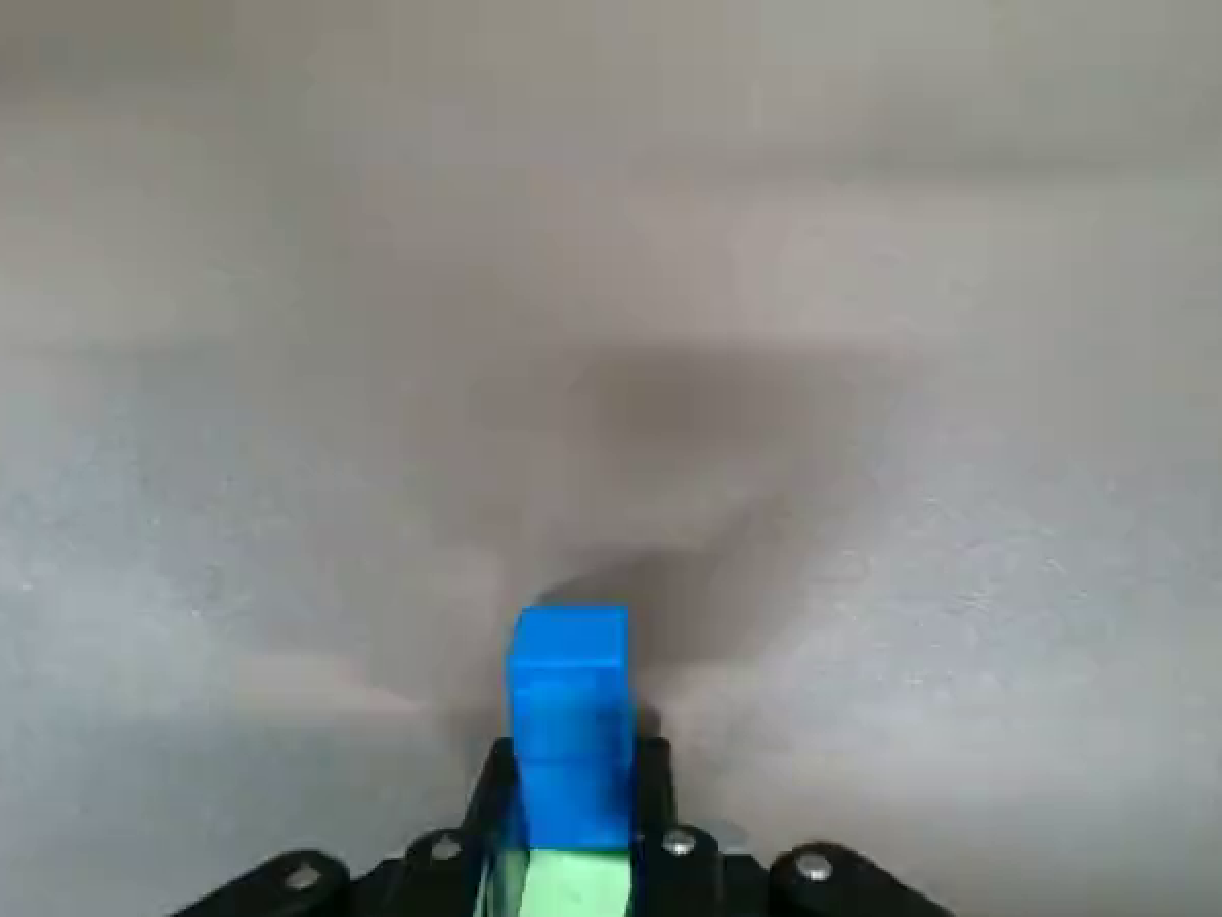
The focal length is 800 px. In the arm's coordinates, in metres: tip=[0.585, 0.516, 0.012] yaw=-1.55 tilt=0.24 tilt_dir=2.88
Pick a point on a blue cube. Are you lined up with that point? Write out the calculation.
Blue cube: at (568, 705)
Going straight down, the gripper lands at: (587, 772)
Offset right in the picture ≈ 0.000 m
Offset up in the picture ≈ 0.028 m
Picture right, in the arm's axes = (cos(yaw), sin(yaw)) = (cos(-1.55), sin(-1.55)) = (0.021, -1.000)
Picture up, in the arm's axes = (-sin(yaw), cos(yaw)) = (1.000, 0.021)
Move = offset right · picture right + offset up · picture up = 0.000 · (0.021, -1.000) + 0.028 · (1.000, 0.021) = (0.028, 0.001) m
New position = tip + move = (0.585, 0.516) + (0.028, 0.001) = (0.613, 0.517) m
Length of the move = √(0.028² + 0.001²) = 0.028 m
Lined up (within 0.02 m)? 0.028 ≥ 0.02, so no
